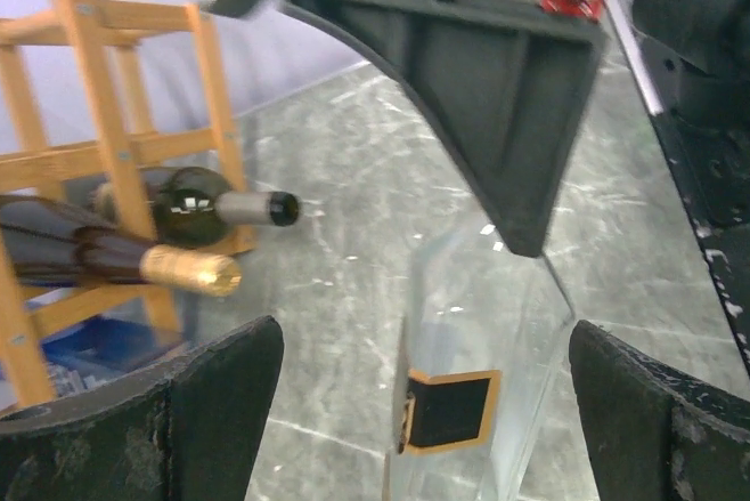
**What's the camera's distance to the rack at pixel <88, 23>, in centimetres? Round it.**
around 35 centimetres

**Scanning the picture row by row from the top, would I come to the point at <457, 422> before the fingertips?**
no

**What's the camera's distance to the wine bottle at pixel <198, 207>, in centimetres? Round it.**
around 43 centimetres

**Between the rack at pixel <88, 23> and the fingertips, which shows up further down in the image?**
the fingertips

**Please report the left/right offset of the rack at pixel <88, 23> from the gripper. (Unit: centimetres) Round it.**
left: 26 centimetres

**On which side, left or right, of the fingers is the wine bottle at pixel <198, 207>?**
left

